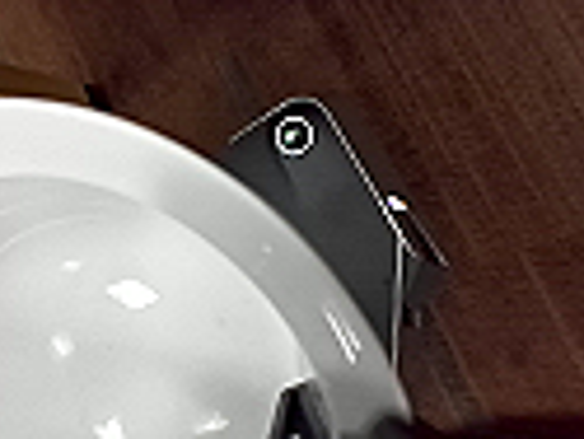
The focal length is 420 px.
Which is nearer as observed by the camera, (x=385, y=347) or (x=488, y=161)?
(x=385, y=347)

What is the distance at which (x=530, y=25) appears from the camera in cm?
70.8

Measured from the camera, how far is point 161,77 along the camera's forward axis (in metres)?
0.973

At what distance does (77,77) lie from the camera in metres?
1.065

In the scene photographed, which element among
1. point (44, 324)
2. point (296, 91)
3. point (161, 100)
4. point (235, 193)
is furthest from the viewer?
point (161, 100)

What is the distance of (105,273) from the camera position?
160mm

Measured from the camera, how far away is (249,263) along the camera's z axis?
0.402ft

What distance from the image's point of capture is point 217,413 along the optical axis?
0.532 feet

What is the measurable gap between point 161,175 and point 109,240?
53 mm

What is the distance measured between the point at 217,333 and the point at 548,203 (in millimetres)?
725

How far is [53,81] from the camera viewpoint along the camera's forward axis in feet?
2.966

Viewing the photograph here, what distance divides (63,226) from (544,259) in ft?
2.535

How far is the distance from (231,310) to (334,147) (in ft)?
1.388

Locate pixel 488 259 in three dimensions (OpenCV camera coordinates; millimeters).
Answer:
(344, 70, 763)

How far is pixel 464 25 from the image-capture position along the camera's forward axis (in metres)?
0.739

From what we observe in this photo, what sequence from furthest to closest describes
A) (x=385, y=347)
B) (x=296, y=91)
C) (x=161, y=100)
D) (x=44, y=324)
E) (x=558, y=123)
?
1. (x=161, y=100)
2. (x=296, y=91)
3. (x=558, y=123)
4. (x=385, y=347)
5. (x=44, y=324)

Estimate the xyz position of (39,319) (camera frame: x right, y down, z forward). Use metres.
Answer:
(-0.098, 0.039, 0.159)

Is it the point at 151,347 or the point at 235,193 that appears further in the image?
the point at 151,347

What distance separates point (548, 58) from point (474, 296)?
416 millimetres

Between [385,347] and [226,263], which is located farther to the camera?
[385,347]

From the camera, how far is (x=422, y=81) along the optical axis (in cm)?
76.9

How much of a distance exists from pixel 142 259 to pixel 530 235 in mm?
738

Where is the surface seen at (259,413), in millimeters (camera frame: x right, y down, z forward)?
(-13, 74, 160)
